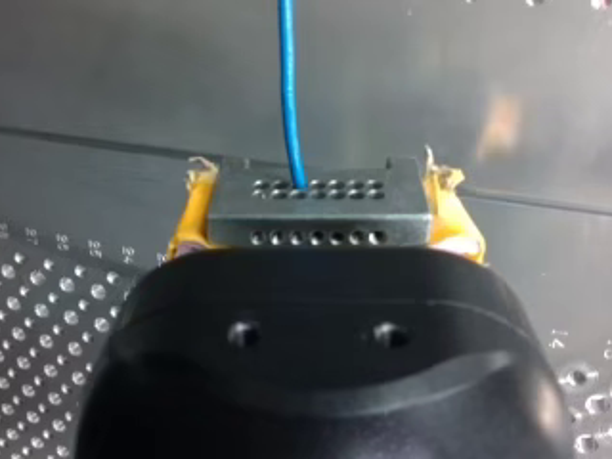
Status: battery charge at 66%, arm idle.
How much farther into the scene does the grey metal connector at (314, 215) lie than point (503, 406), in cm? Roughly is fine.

Looks like 5 centimetres.

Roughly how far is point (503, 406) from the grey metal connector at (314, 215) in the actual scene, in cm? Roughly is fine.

6 centimetres or so.

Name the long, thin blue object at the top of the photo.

A blue wire or cable

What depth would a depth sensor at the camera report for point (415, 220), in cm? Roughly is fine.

Looks like 12 centimetres.

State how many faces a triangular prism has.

A triangular prism has five faces.

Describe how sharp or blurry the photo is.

The photo is somewhat soft and blurry overall.

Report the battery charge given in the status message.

66%

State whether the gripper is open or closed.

Closed around a metal block

